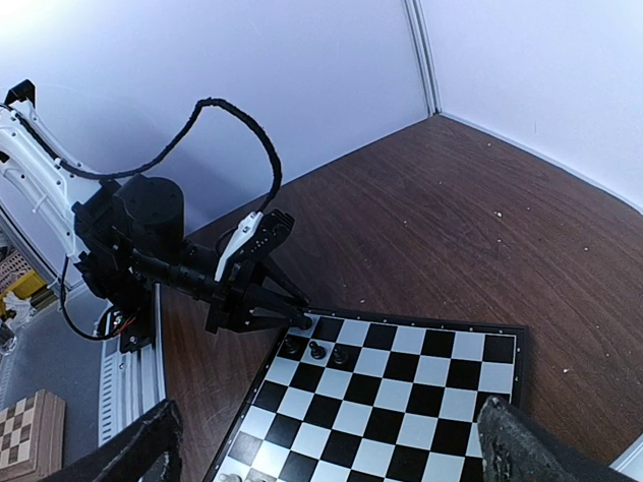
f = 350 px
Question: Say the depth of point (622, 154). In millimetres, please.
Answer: 374 mm

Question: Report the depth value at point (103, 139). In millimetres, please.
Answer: 557 mm

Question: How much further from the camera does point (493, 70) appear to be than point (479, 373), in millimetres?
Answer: 268 mm

